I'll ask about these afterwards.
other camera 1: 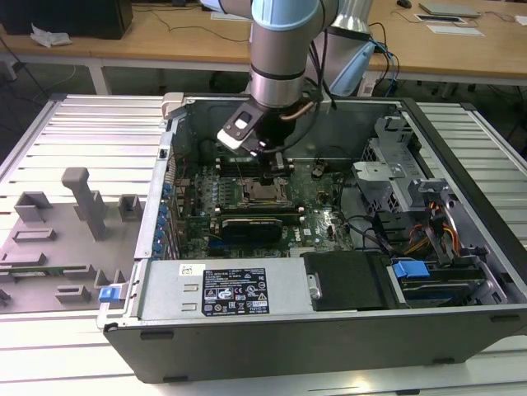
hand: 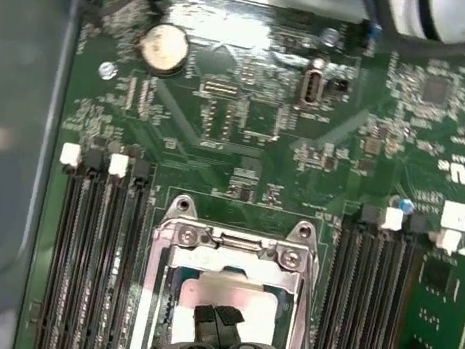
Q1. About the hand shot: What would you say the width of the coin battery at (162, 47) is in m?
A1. Just about 0.022 m.

